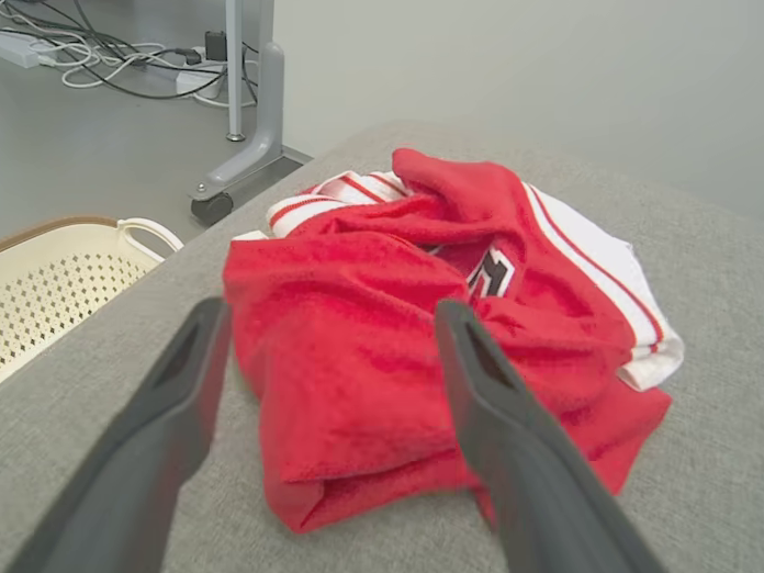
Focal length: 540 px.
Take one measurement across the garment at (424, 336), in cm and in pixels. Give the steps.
Real size ≈ 16.0 cm
Endpoints: (240, 372), (653, 293)
Apparent size = √((653 − 240)² + (372 − 293)²) = 420 px
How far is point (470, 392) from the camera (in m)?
0.080
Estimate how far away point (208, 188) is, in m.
0.869
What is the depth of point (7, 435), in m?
0.198
